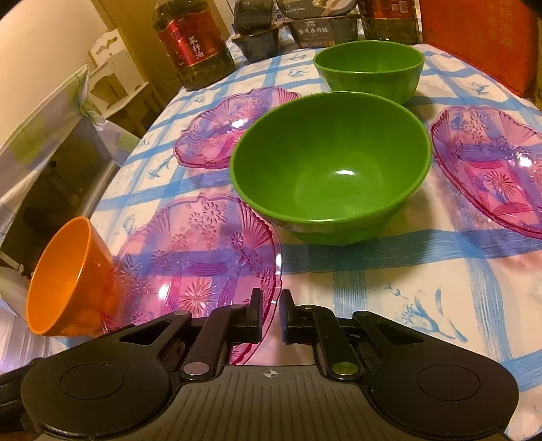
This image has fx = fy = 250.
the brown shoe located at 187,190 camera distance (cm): No brown shoe in this image.
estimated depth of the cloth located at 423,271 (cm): 17
